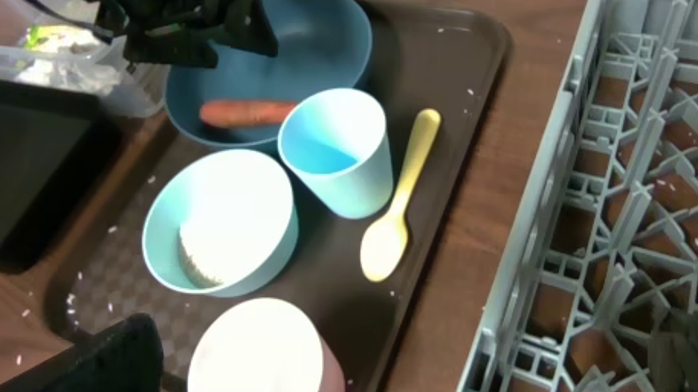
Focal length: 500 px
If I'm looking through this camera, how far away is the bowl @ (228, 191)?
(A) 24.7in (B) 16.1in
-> B
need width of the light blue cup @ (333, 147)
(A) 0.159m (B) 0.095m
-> B
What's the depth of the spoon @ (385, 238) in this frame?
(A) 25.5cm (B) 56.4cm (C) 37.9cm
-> C
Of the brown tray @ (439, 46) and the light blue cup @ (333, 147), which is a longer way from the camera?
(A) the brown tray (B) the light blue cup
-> A
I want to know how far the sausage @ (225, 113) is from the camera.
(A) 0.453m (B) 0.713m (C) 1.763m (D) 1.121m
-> A
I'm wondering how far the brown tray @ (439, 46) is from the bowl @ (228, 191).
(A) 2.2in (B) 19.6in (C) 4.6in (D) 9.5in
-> D
